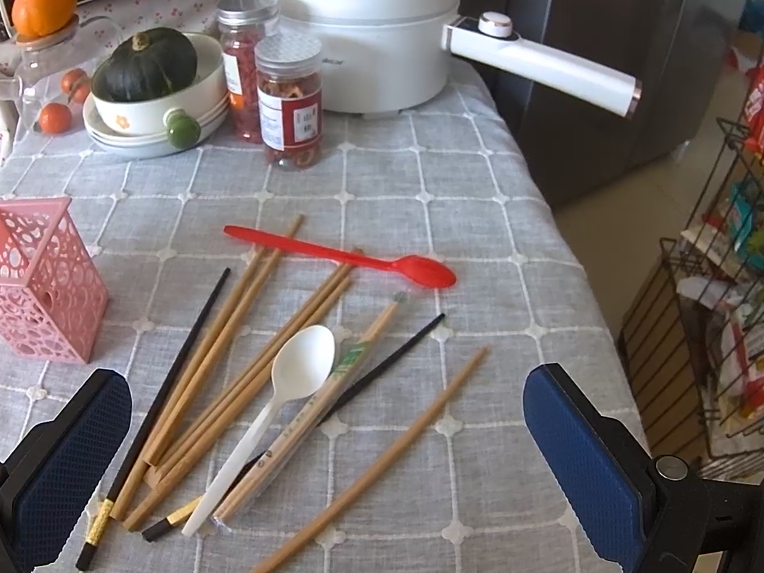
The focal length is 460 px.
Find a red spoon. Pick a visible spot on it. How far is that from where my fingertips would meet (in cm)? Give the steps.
Where the fingertips would meet: pixel (334, 355), depth ≈ 12.9 cm
Red spoon: pixel (348, 256), depth ≈ 35.6 cm
Ahead = object depth − fingertip depth = 35.6 − 12.9 = 22.7 cm
Right of the fingertips ≈ 1.2 cm
Down from the fingertips ≈ -1.5 cm
Straight-line distance = √(ahead² + right² + down²) = √(22.7² + 1.2² + (-1.5)²) = 22.8 cm
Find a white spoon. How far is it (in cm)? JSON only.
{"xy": [279, 398], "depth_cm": 27.6}
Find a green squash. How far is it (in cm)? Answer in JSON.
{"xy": [153, 70], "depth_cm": 41.2}
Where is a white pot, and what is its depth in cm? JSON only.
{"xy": [361, 19], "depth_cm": 40.8}
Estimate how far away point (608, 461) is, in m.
0.067
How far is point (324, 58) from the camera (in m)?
0.442
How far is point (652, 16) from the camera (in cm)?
59.4
